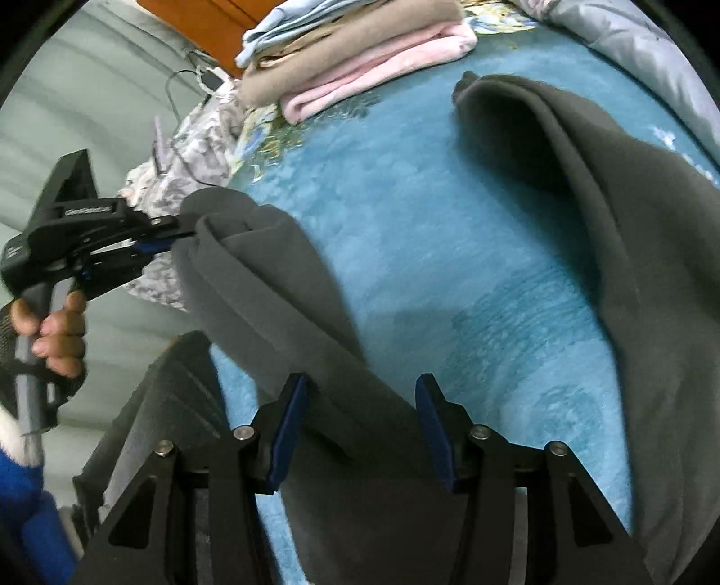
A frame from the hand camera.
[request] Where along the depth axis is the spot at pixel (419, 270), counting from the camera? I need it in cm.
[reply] It's roughly 16.8 centimeters from the lens.
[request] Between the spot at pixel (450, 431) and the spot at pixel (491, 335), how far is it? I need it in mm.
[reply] Somewhere around 74 millimeters.
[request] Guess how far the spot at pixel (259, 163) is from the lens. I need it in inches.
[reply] It's 13.6 inches away.
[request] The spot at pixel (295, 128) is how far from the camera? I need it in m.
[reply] Roughly 0.322 meters from the viewpoint.
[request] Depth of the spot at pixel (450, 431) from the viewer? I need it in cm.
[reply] Close to 7.8 centimeters.
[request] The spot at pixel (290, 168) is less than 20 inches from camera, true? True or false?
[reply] true
